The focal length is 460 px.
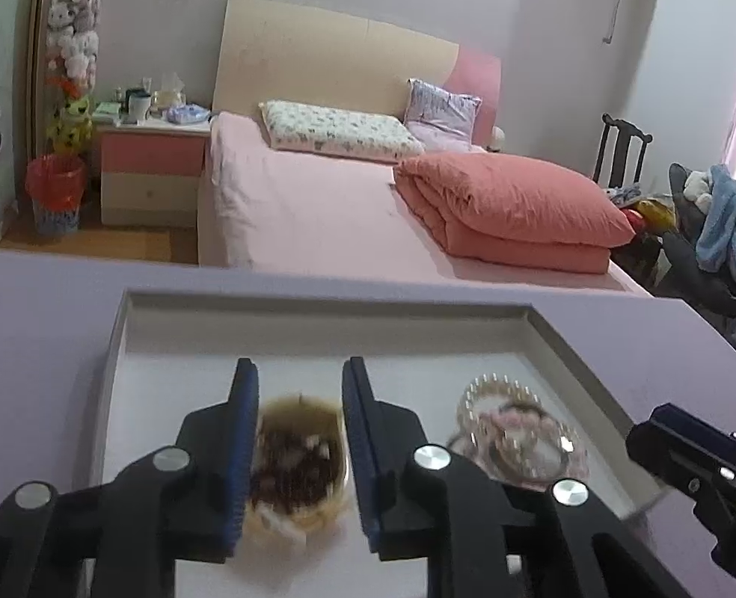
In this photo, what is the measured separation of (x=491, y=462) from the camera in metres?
0.26

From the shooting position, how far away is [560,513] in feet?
0.23

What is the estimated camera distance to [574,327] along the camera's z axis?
450 mm

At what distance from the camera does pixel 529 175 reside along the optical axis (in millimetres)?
1325

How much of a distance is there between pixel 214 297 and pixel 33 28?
201.3cm

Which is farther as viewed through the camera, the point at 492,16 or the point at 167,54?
the point at 492,16

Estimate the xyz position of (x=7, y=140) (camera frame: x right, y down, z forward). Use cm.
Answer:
(-146.0, -63.1, 136.6)

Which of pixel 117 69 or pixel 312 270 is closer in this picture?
pixel 312 270

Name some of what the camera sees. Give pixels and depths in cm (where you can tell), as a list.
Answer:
- white tray (137,371): 25.0 cm
- pearl bracelet (498,397)
- pink bead bracelet (526,436)
- nightstand (152,174): 167.4 cm
- pink bed (340,214): 130.7 cm

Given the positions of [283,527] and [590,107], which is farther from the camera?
[590,107]

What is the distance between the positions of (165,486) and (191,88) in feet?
7.07

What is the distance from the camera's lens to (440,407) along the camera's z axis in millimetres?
302

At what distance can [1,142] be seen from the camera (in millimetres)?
1307

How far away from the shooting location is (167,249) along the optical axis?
1700mm

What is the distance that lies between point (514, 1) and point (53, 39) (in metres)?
2.33

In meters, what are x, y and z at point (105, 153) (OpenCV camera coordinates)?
(-1.043, -0.578, 1.561)

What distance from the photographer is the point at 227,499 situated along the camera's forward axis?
0.240ft

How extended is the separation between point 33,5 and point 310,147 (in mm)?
1413
